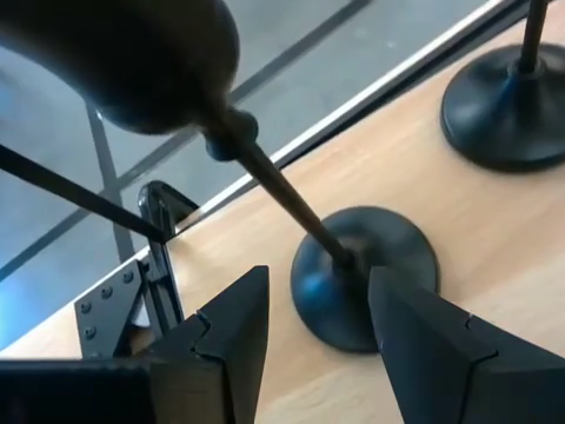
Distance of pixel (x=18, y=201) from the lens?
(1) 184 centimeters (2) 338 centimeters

1

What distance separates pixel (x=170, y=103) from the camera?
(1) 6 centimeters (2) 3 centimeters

1

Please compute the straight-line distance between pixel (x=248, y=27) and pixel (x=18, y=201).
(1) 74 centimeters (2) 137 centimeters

2

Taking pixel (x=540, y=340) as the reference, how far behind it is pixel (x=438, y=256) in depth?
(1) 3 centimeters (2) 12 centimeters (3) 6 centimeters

1

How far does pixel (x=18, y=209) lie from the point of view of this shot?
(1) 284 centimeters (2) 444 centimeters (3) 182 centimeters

3

